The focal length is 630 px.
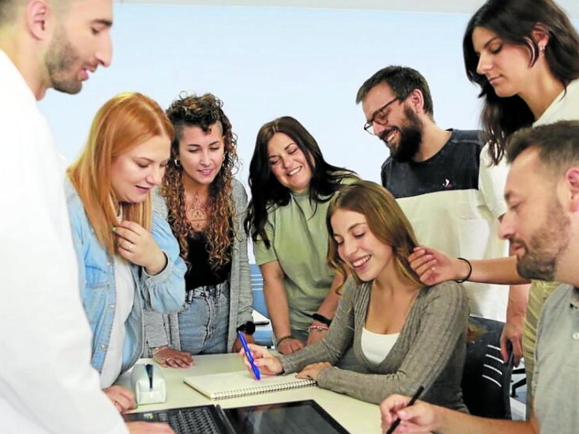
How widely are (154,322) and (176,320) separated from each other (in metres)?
0.07

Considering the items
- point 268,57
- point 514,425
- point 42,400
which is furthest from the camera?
point 268,57

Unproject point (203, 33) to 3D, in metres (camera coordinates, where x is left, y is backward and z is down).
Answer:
(0.60, -4.34, -1.28)

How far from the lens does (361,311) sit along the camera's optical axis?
181cm

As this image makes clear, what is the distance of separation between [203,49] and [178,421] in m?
3.42

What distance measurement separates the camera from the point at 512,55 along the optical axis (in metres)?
1.58

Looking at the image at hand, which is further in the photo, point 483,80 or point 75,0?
point 483,80

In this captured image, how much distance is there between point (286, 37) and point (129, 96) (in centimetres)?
309

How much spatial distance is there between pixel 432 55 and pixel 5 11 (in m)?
4.04

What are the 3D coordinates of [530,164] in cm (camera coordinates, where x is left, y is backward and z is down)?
(-42, -110, -9)

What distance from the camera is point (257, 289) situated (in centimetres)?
392

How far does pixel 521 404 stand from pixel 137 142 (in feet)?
9.24

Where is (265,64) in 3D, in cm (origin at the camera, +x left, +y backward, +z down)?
(17, -445, -108)

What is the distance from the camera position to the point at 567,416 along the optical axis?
1.08 m

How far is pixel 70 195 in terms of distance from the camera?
149cm

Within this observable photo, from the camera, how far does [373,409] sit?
1.46m

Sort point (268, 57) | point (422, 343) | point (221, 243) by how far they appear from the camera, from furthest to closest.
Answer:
point (268, 57) > point (221, 243) > point (422, 343)

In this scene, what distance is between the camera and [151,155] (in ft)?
5.12

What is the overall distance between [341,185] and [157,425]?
1292mm

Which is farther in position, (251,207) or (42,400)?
(251,207)

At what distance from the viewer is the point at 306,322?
2.23m

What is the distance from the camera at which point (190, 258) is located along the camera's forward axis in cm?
208

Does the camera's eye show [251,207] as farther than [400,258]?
Yes
